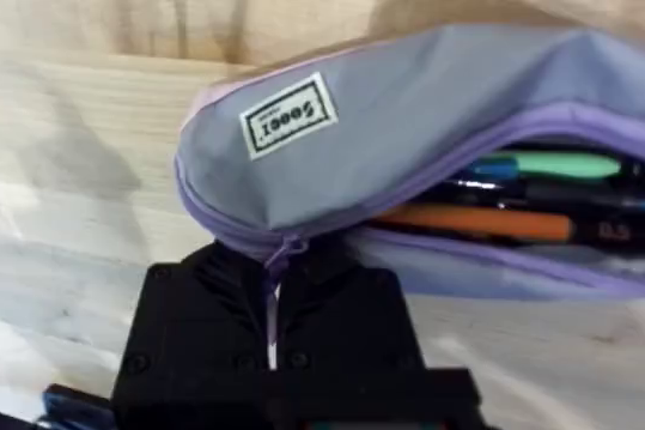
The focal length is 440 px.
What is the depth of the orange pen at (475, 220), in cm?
18.9
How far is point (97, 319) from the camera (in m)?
0.34
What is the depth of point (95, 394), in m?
0.38
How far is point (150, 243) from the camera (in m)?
0.29
